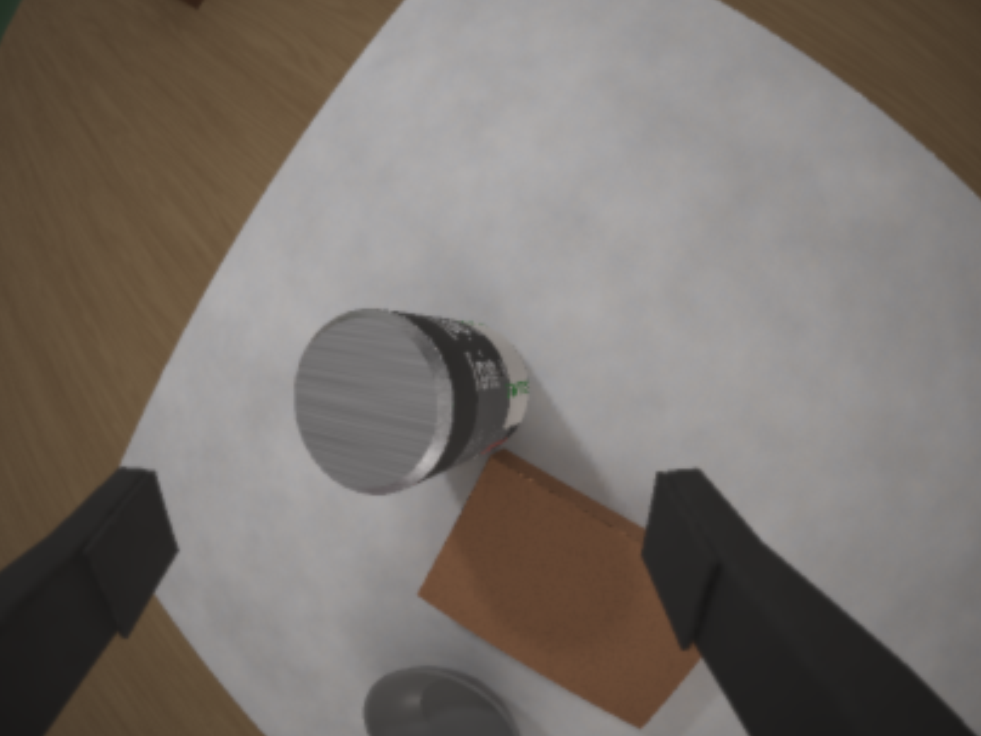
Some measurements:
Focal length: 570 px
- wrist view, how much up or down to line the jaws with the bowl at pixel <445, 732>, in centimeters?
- down: 28.4 cm
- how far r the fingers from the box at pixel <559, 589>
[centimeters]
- 20.7 cm
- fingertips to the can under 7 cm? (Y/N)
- N
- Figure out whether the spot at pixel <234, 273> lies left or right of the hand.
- left
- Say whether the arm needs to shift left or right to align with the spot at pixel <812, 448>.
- right
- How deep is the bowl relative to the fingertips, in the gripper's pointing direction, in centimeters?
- 13.5 cm
